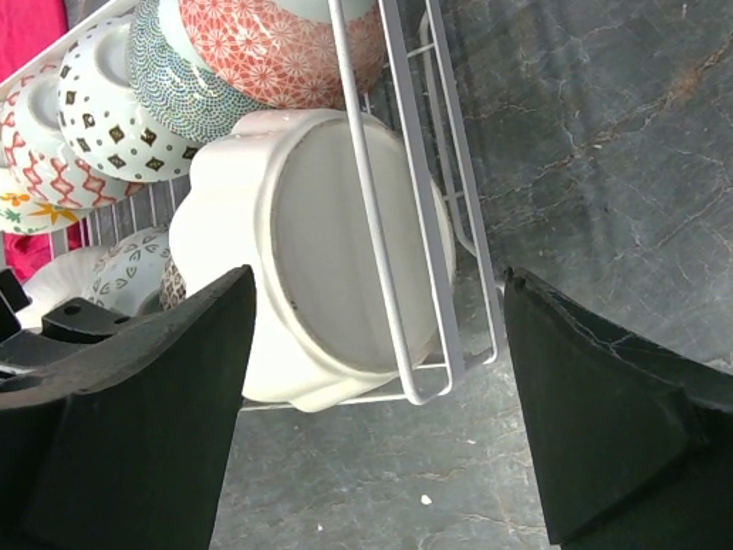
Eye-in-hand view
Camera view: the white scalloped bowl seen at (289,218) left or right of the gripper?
left
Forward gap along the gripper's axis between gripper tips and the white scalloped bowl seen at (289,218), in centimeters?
5.5 cm
